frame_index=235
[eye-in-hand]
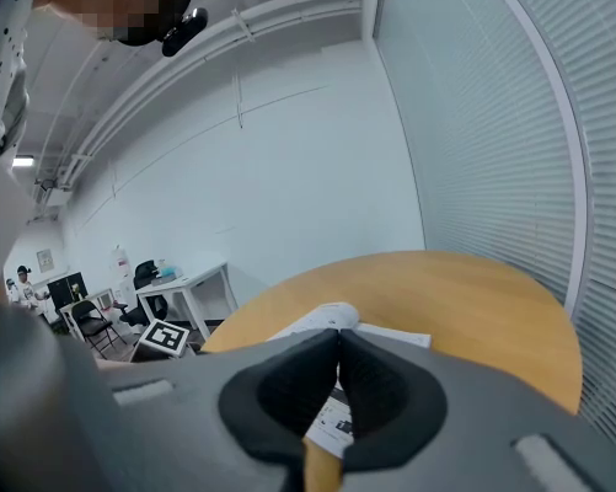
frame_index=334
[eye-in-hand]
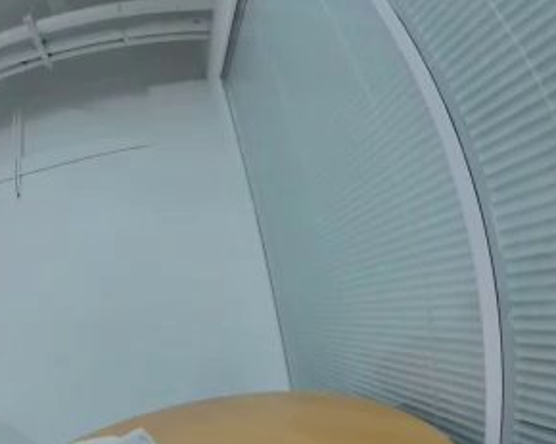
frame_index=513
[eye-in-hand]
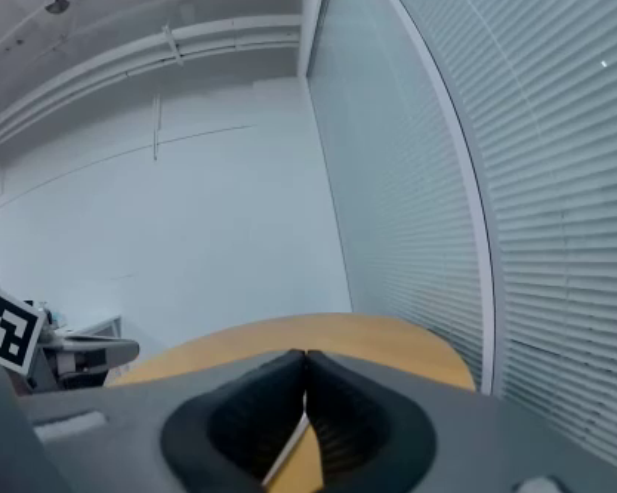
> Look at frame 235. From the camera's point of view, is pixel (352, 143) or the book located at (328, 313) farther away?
pixel (352, 143)
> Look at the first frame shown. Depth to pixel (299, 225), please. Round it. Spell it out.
one hundred sixty-nine centimetres
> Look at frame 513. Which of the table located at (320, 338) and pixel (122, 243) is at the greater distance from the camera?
pixel (122, 243)
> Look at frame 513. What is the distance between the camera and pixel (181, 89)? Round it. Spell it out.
one hundred seventy centimetres
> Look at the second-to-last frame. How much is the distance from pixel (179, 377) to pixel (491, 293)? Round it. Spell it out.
one hundred forty-nine centimetres
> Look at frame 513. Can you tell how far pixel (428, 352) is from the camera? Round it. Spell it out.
fifty centimetres
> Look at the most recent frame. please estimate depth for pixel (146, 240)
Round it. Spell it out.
one hundred fifty-nine centimetres
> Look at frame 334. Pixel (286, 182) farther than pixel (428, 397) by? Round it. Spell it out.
sixty-four centimetres
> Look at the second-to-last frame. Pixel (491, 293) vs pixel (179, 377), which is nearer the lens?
pixel (491, 293)
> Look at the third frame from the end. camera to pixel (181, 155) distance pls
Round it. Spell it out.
one hundred eighty-four centimetres
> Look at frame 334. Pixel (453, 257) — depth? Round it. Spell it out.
fifty-three centimetres
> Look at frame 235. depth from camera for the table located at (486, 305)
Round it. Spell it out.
twenty-nine centimetres
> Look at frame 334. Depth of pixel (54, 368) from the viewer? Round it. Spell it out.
one hundred eighteen centimetres
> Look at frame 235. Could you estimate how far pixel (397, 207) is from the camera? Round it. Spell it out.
one hundred thirty-nine centimetres
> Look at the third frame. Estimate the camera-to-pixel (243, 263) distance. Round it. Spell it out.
one hundred sixty-seven centimetres
